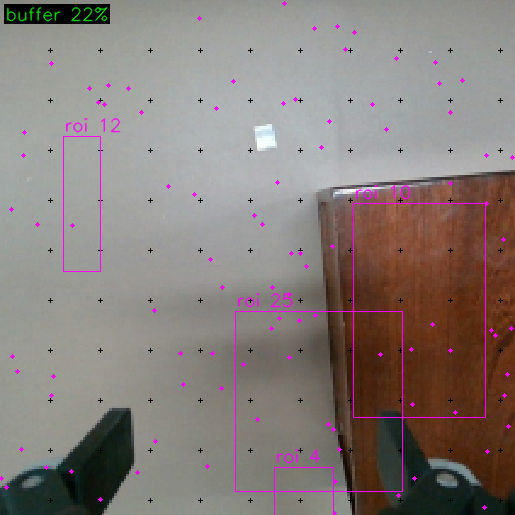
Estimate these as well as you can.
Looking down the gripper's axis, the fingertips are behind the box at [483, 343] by 18 cm.
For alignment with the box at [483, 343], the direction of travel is right.
